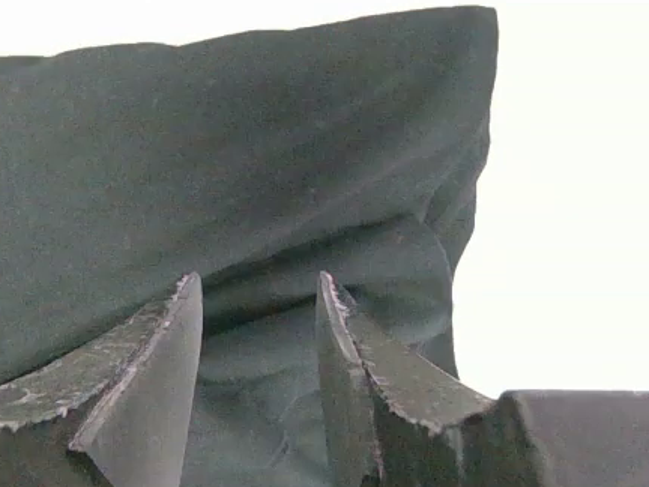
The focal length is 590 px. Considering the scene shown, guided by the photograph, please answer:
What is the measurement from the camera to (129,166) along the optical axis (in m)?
0.198

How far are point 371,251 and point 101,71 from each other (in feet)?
0.408

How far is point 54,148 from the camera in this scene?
185mm

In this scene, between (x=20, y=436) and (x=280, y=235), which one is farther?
(x=280, y=235)

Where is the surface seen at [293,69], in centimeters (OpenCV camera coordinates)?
(-1.1, -6.4, 21.5)

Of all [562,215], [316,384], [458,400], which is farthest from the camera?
[562,215]

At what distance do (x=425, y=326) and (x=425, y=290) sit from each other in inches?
0.61

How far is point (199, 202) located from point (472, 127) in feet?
0.419

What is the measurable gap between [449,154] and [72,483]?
0.742ft

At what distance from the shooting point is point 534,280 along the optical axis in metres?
0.316

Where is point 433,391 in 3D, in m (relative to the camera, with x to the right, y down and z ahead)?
(0.014, 0.019, 0.080)

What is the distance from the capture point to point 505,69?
264 millimetres

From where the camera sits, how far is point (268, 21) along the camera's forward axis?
0.206 meters

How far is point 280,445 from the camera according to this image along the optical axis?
0.261 meters

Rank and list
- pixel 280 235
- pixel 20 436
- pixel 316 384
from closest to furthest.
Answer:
pixel 20 436 < pixel 280 235 < pixel 316 384

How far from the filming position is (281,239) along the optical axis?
9.05 inches

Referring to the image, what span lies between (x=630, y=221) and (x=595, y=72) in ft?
0.310

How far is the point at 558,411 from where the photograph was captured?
1.36 inches

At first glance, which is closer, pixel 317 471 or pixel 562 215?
pixel 317 471

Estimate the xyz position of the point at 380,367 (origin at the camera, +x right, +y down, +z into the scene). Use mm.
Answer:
(8, 18, 90)

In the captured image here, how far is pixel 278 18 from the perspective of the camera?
20.7cm

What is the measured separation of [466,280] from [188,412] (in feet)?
0.615

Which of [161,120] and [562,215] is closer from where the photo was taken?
[161,120]
